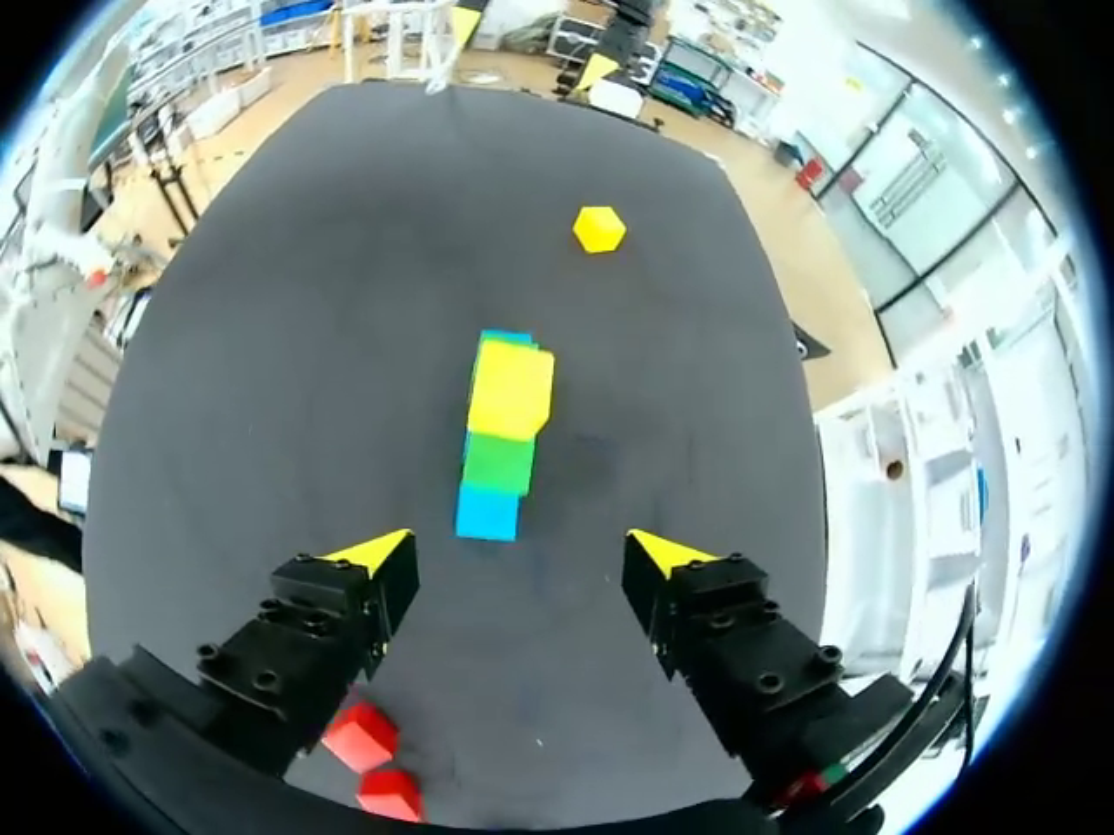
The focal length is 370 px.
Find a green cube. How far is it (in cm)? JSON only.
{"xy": [496, 461], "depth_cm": 16.3}
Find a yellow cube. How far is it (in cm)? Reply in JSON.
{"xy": [597, 227], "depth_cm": 28.2}
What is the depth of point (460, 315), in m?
0.253
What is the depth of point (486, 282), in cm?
26.9
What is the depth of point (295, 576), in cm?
6.4
